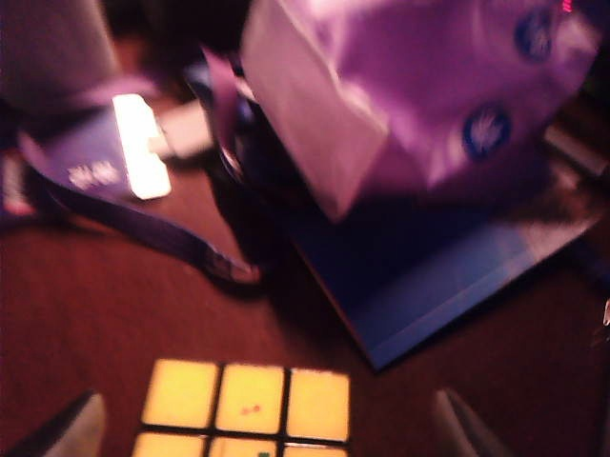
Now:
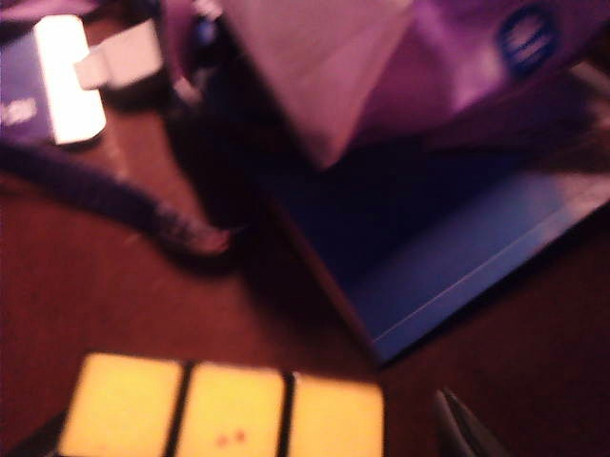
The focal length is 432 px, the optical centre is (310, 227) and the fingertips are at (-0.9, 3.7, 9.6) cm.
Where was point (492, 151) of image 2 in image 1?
[467, 206]
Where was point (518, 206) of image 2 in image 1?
[486, 250]
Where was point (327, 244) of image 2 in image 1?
[335, 277]
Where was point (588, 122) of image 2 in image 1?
[550, 182]
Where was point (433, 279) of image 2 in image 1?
[417, 306]
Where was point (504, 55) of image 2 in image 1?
[467, 143]
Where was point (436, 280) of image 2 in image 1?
[420, 306]
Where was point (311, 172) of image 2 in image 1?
[326, 223]
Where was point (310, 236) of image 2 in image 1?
[323, 271]
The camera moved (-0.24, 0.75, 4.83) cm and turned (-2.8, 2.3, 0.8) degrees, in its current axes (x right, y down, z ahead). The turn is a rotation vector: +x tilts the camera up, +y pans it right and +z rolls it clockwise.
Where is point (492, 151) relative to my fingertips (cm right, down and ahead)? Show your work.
In image 1: (467, 206)
Lens distortion: small
With the camera's turn undone = (467, 206) rotated by (2.8, -2.3, -0.8) degrees = (448, 183)
Disparity in x = 448 - 492 = -44 px
Pixels from centre = 448 - 310 = 138 px
Depth = (focal length * move right - pixels from centre * move ahead) / disparity = (432 * (-0.24) - 138 * 4.83) / (-44) = (-103.68 - 666.54) / (-44) = -770.22 / (-44) = 17.5 cm
Right of the camera = (x - centre x) * depth / focal length = (492 - 310) * 17.5 / 432 = 7.4 cm
Down from the camera = (y - centre y) * depth / focal length = (151 - 227) * 17.5 / 432 = -3.1 cm
Offset = (right, down, depth) - fingertips = (7.4, -3.1, 17.5) - (-0.9, 3.7, 9.6) = (8.3, -6.8, 7.9) cm
Between the fingers? no
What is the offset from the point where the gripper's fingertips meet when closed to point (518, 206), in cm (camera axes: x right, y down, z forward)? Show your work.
In image 1: (486, 250)
Lens distortion: small
With the camera's turn undone = (486, 250) rotated by (2.8, -2.3, -0.8) degrees = (466, 226)
Disparity in x = 466 - 518 = -52 px
Pixels from centre = 466 - 310 = 156 px
Depth = (focal length * move right - pixels from centre * move ahead) / disparity = (432 * (-0.24) - 156 * 4.83) / (-52) = (-103.68 - 753.48) / (-52) = -857.16 / (-52) = 16.5 cm
Right of the camera = (x - centre x) * depth / focal length = (518 - 310) * 16.5 / 432 = 7.9 cm
Down from the camera = (y - centre y) * depth / focal length = (206 - 227) * 16.5 / 432 = -0.8 cm
Offset = (right, down, depth) - fingertips = (7.9, -0.8, 16.5) - (-0.9, 3.7, 9.6) = (8.8, -4.5, 6.9) cm
Between the fingers? no
